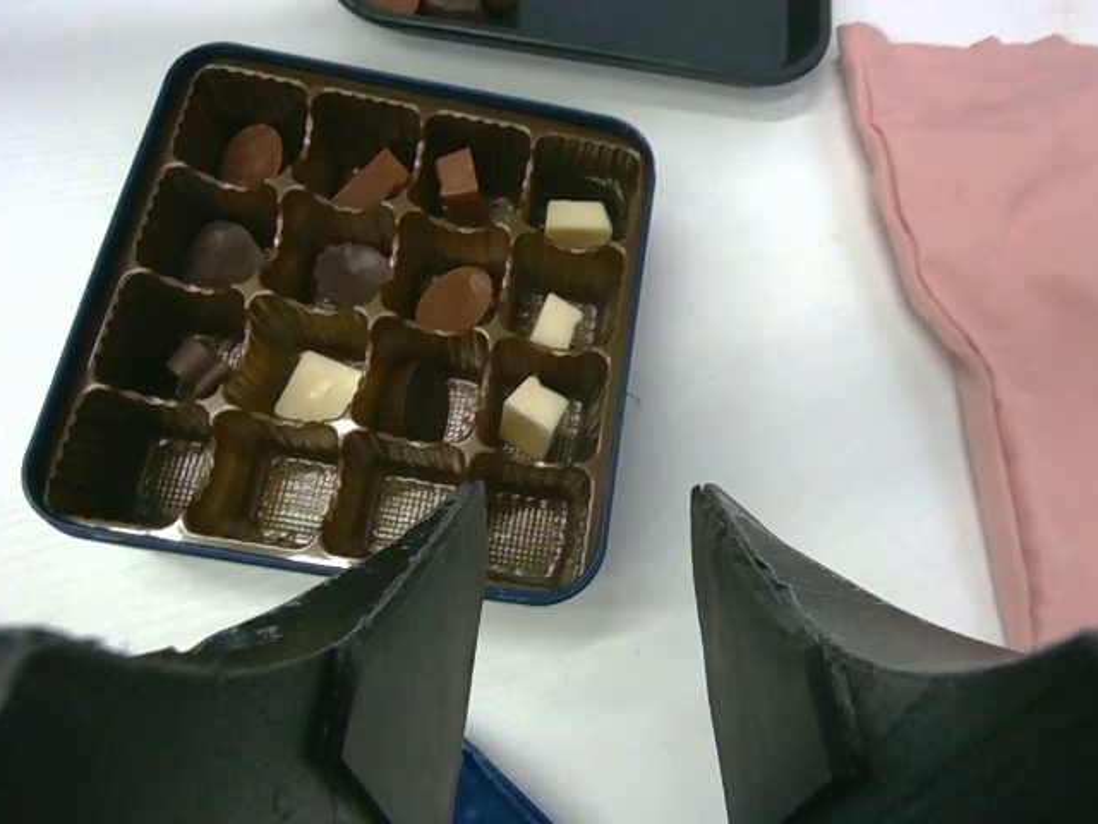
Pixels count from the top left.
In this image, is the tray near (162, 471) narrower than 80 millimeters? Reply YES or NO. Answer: NO.
